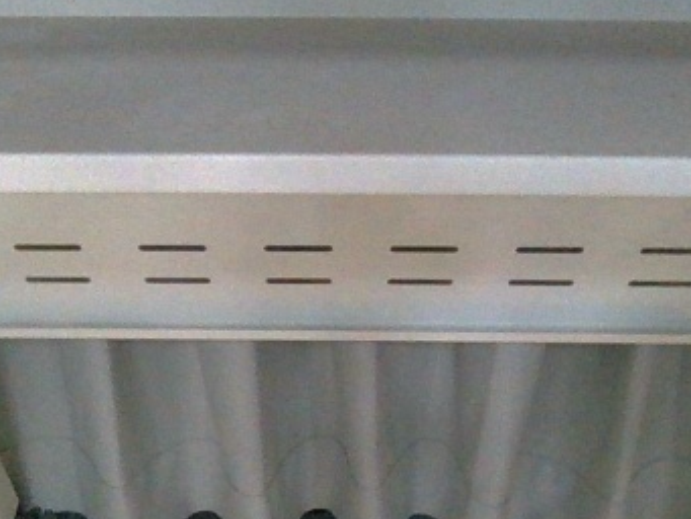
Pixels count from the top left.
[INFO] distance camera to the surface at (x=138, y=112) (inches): 16.1
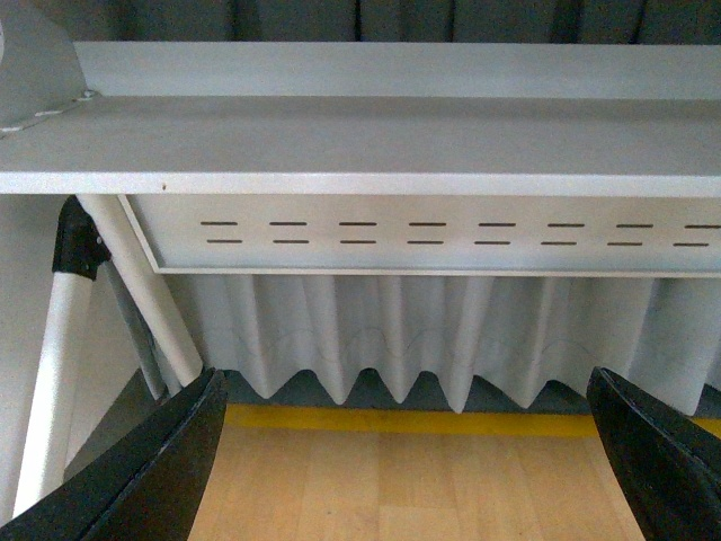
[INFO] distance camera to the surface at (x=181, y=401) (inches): 3.4
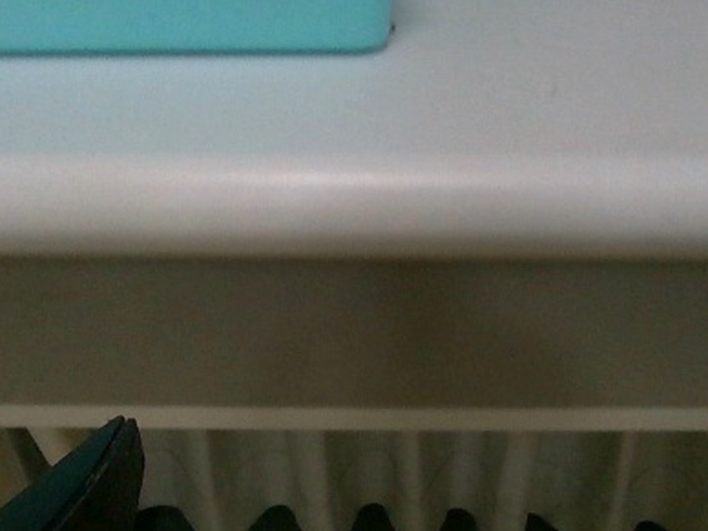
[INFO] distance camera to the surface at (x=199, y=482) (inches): 32.7
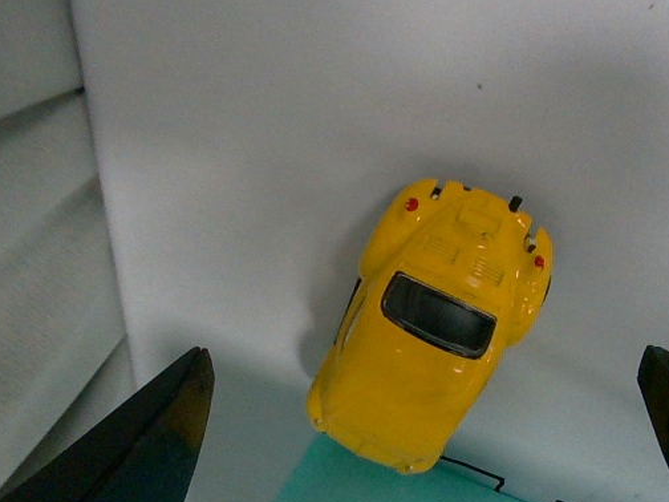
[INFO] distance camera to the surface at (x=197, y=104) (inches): 6.3
